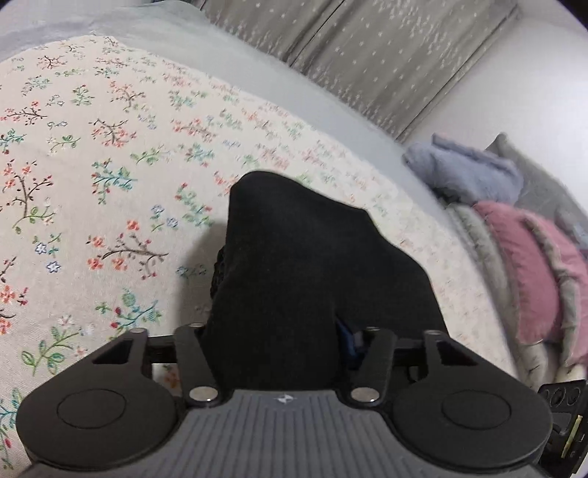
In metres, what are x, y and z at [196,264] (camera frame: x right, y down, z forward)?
(-0.065, 0.009, 0.191)

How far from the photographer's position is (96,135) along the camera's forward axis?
0.20 m

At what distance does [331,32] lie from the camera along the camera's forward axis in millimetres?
1597

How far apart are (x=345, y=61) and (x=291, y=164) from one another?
2029 millimetres

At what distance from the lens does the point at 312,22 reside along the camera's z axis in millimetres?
1540

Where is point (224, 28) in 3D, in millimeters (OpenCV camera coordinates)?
(-484, -1738, 1549)

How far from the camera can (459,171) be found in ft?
3.08

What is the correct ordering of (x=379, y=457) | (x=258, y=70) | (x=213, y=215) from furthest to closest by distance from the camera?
1. (x=258, y=70)
2. (x=213, y=215)
3. (x=379, y=457)

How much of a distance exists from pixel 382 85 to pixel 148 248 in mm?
2406

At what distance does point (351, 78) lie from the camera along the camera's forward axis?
1.88m

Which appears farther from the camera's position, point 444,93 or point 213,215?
point 444,93

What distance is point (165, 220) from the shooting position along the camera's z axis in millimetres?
196

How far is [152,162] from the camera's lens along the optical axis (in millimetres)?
222

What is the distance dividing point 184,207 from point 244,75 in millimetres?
540

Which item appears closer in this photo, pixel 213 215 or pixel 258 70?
pixel 213 215

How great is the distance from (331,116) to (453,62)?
6.656 feet

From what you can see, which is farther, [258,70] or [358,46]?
[358,46]

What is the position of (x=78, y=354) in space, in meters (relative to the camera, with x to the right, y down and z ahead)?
(-0.111, 0.055, 0.106)

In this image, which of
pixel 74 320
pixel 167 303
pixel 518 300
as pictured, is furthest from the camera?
pixel 518 300

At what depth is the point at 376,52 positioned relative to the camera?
1696mm

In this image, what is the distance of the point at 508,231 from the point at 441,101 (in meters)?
1.93

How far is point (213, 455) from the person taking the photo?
0.04 meters

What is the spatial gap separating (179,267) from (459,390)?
177mm
